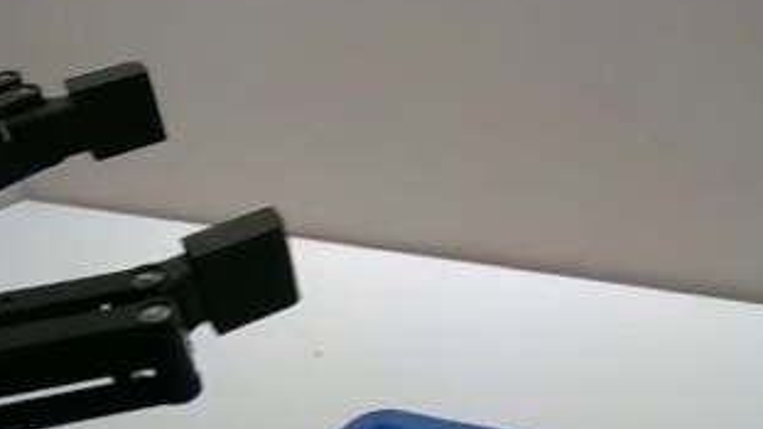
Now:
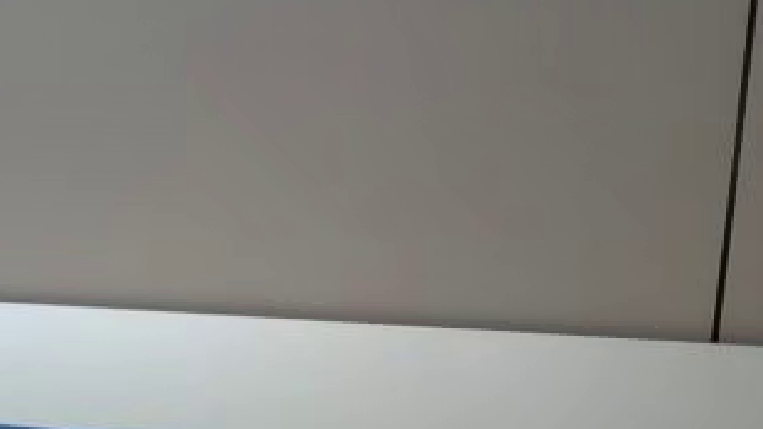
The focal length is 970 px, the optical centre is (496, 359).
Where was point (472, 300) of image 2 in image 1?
out of view
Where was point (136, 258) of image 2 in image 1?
[632, 230]
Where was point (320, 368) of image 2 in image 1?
out of view
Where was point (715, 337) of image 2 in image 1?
out of view
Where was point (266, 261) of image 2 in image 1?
out of view
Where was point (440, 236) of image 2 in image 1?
out of view
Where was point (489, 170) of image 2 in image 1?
out of view
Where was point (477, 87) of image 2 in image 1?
out of view
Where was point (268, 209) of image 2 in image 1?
out of view
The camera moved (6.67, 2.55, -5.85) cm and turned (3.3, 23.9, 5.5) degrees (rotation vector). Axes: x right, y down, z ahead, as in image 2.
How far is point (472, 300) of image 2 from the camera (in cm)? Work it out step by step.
Match in image 1: out of view, so can't triangulate
Depth ~ 61.4 cm
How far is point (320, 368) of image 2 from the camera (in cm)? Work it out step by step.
Match in image 1: out of view, so can't triangulate
Depth ~ 56.4 cm
